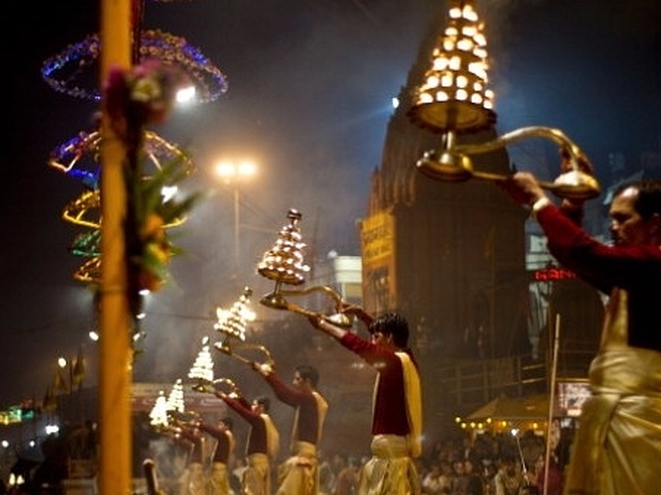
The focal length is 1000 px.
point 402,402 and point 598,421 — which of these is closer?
point 598,421

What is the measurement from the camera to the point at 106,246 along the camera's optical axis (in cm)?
439

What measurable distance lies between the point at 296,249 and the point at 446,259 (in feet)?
102

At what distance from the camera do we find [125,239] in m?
4.35

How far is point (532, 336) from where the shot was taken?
4040 centimetres

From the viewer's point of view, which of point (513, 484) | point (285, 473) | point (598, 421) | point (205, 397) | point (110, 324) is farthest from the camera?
point (205, 397)

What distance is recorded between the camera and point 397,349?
1014 centimetres

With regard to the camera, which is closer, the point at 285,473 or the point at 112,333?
the point at 112,333

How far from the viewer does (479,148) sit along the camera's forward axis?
551cm

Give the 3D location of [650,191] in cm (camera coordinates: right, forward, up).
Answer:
(176, 545, 31)

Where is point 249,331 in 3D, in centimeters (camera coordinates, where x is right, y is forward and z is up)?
(-344, 4286, -360)

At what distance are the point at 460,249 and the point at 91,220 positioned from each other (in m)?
31.1

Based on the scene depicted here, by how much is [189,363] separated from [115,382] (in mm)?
48648

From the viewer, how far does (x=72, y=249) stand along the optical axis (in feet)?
36.4

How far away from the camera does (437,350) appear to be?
39.5m

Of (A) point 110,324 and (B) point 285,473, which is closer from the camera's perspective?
(A) point 110,324

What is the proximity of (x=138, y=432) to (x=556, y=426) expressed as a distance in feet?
50.8

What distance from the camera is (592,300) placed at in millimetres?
35727

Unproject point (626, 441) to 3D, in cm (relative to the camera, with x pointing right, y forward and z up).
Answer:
(152, 509, -100)

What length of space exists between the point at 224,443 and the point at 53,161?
9356mm

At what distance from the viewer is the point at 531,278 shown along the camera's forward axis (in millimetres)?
39530

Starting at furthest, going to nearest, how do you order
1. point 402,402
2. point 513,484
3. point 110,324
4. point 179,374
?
point 179,374, point 513,484, point 402,402, point 110,324

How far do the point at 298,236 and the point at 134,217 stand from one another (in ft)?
22.9
